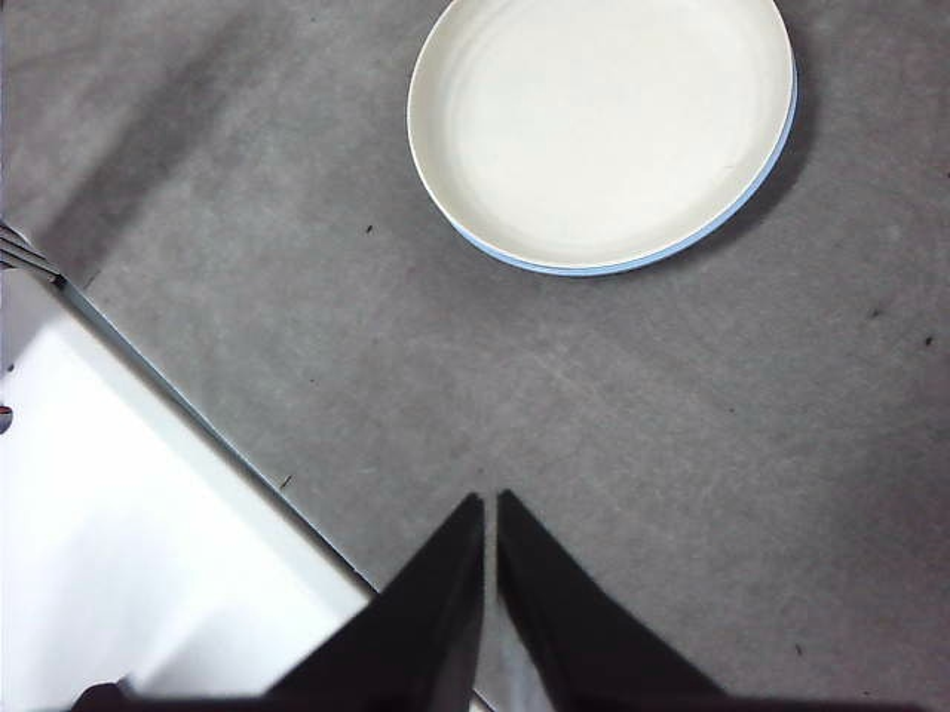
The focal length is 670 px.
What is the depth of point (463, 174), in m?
0.388
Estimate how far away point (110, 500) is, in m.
0.402
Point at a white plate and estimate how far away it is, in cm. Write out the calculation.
Position in the image: (588, 134)
Edges: (410, 137), (785, 137)
Size in pixels = 785 - 410 = 375 px
Physical size ≈ 19.9 cm
Depth = focal length * physical size / size in pixels = 670 * 19.9 / 375 = 35.6 cm
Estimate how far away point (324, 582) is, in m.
0.349
